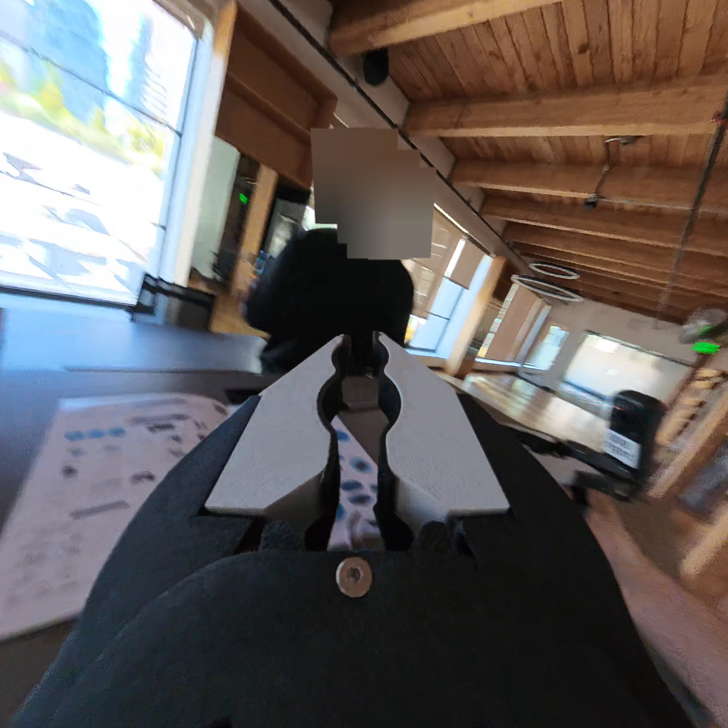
The depth at the point at [667, 261] is 15.0 feet.
The distance from the point at [81, 116] to the point at [340, 698] is 11.8 feet.
Seen from the camera, the point at [477, 133] lies at a depth of 10.3 feet.
